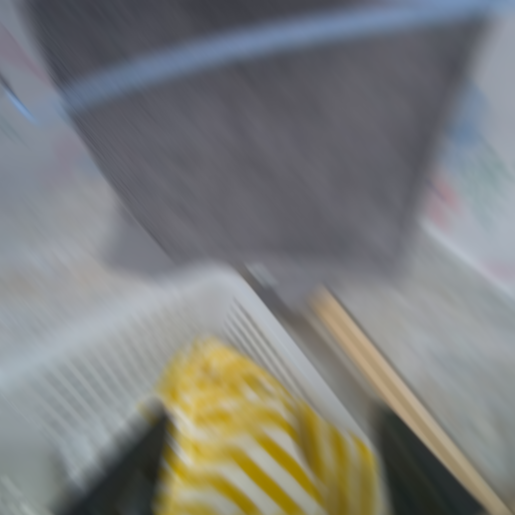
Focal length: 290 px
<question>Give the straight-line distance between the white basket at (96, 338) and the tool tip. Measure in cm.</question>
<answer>22.0 cm</answer>
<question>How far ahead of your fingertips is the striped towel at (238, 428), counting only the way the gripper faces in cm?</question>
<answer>7.1 cm</answer>
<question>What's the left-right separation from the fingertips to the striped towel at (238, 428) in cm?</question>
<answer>2.9 cm left</answer>
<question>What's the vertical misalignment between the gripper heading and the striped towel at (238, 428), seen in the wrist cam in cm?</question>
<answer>10.7 cm down</answer>
